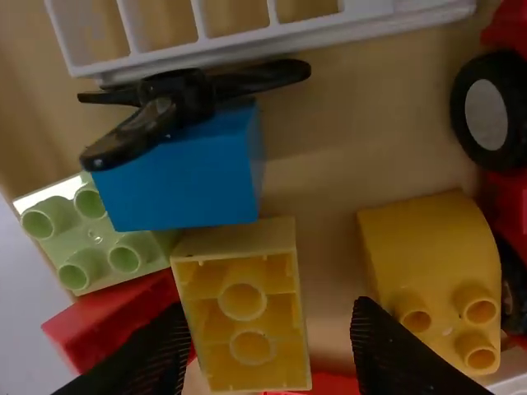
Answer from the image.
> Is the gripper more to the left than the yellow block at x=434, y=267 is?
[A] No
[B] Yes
B
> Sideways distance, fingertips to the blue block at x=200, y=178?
left 1.4cm
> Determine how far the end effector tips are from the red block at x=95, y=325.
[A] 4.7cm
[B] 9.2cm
A
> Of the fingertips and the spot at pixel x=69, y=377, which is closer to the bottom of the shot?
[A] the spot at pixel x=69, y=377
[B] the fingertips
A
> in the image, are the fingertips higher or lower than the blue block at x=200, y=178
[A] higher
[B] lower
B
